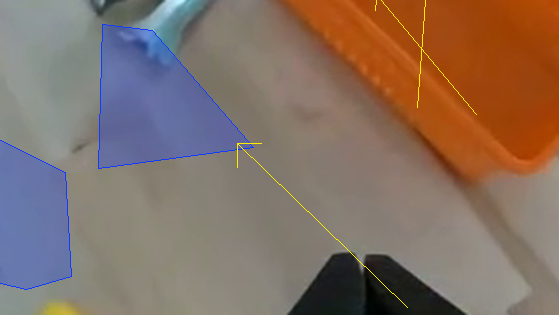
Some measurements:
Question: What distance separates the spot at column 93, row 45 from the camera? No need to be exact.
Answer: 28 centimeters

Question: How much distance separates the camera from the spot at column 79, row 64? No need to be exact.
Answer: 28 centimeters

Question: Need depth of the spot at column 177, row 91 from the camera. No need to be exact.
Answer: 27 centimeters

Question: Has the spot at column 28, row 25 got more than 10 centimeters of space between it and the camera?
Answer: Yes

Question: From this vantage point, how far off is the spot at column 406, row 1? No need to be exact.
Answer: 29 centimeters

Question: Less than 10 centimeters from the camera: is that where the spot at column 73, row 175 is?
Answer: No

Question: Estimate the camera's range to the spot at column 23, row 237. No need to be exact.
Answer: 25 centimeters

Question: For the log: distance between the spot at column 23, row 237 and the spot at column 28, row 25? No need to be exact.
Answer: 9 centimeters

